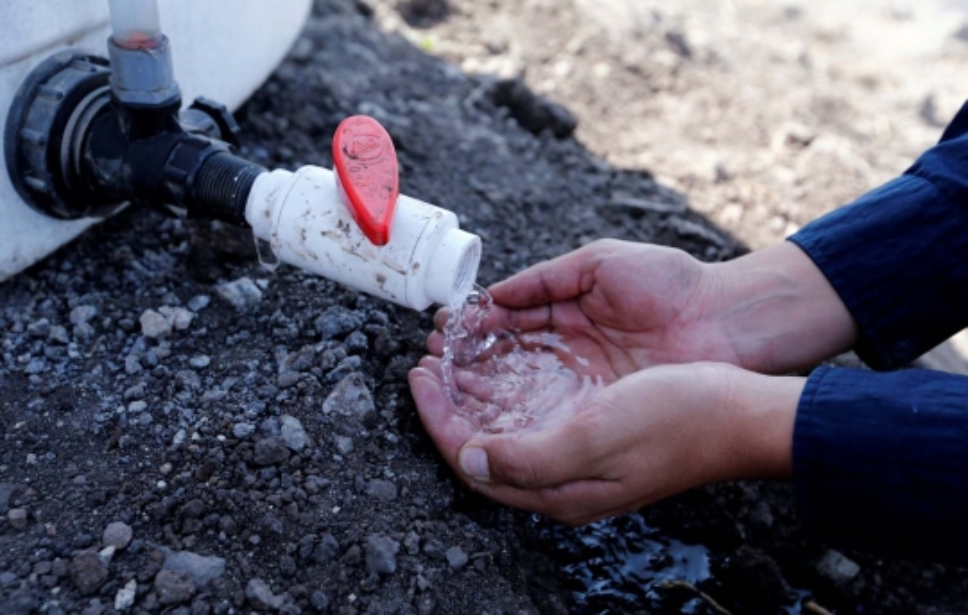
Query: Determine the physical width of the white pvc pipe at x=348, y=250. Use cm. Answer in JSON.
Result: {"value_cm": 4.8}
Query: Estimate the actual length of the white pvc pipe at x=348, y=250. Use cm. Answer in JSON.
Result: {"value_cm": 11.2}
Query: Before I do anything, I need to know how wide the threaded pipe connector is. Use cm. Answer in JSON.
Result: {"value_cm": 3.7}
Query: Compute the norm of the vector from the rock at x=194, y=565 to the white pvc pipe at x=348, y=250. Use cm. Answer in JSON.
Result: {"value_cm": 16.0}
